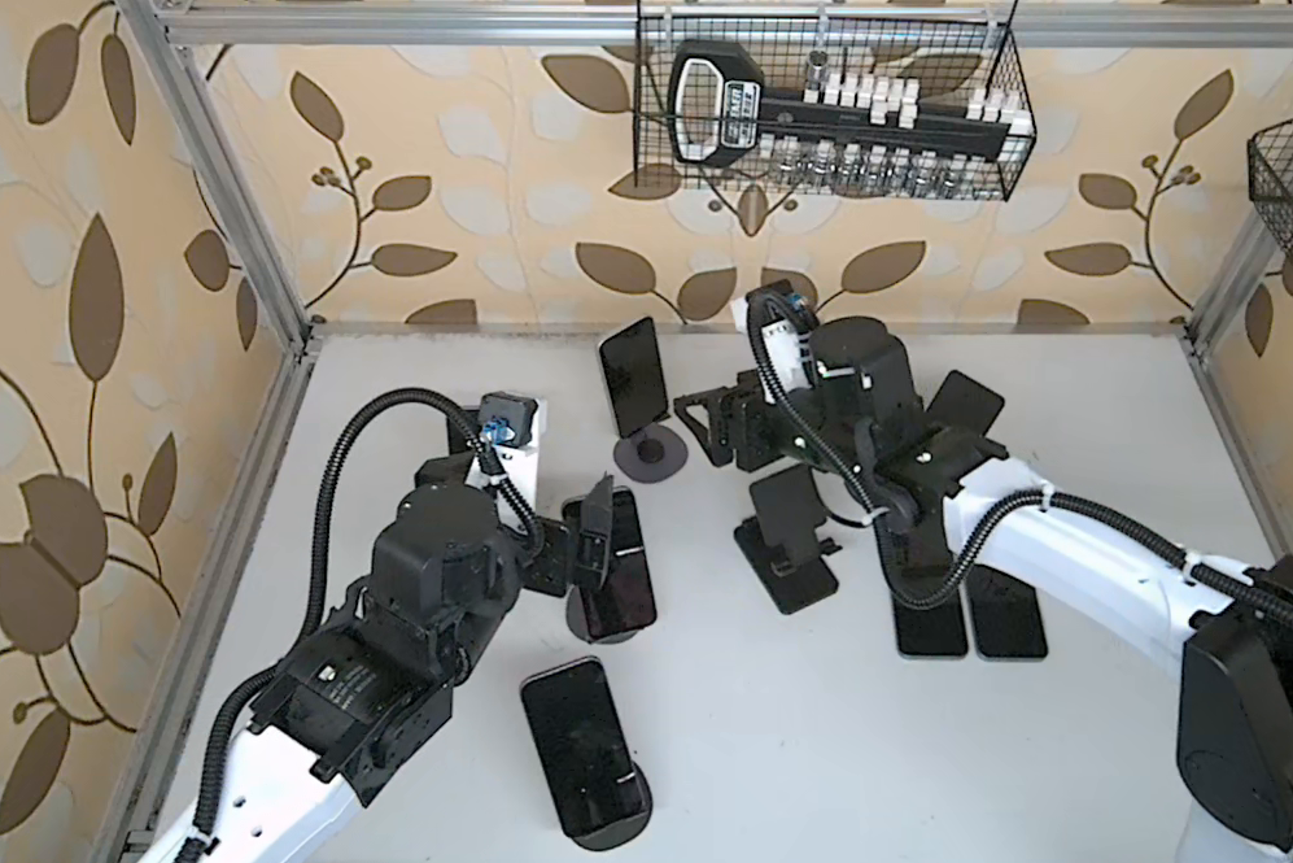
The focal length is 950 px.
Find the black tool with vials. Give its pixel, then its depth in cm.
(848, 127), 85.6 cm
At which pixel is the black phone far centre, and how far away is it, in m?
(630, 341), 0.976 m
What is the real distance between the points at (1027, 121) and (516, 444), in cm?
55.0
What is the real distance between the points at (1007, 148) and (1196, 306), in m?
0.54
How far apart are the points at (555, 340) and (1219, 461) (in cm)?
81.0
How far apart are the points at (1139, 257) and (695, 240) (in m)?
0.55
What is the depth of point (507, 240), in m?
1.16
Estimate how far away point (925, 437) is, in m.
0.70
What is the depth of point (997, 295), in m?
1.22
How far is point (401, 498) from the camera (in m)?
0.54
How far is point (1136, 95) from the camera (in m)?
1.00
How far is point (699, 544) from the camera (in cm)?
104.1
